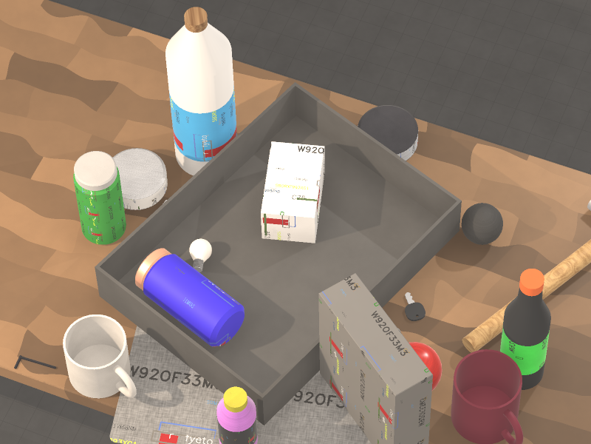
Distance of the mug at 98,357 from the lens? Measure in centimetres.
326 centimeters.
How far is the hex key at 33,361 from where the picture was taken? Measure in centimetres.
I'd say 326 centimeters.
Distance of pixel 225,376 relative to pixel 218,112? Measure in centimetres.
~37 centimeters
Range to pixel 225,376? Measure in centimetres.
Its depth is about 319 centimeters.
What distance separates pixel 281,372 from the hex key at 33,361? Measure in centimetres.
My estimate is 33 centimeters.
